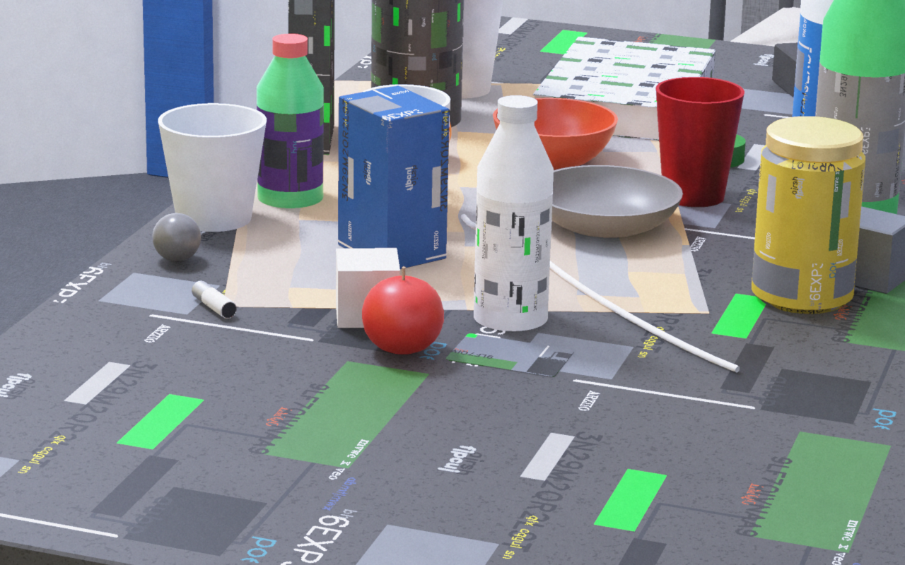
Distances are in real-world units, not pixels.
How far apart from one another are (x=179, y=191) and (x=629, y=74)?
546 mm

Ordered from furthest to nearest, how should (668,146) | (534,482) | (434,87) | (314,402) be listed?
(434,87)
(668,146)
(314,402)
(534,482)

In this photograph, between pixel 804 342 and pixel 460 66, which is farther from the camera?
pixel 460 66

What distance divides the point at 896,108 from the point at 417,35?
48.7cm

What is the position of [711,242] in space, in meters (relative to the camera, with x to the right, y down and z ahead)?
(0.220, -0.034, 2.110)

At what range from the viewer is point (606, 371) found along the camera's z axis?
1.853m

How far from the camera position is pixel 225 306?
1927 mm

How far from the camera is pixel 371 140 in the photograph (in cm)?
200.7

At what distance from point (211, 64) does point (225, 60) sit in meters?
0.078

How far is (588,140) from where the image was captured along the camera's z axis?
223.9 cm

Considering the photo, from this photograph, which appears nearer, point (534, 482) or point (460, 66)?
point (534, 482)

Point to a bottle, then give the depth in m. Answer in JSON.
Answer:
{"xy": [513, 222], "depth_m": 1.887}

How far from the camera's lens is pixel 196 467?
1688mm

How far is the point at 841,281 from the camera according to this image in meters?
1.960

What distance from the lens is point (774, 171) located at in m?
1.934

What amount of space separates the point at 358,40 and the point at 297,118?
9.015 ft

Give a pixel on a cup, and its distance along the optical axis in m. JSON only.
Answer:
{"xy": [698, 135], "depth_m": 2.156}

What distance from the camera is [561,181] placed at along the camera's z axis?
7.132 ft

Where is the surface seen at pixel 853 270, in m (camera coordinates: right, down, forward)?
(0.319, -0.010, 1.971)
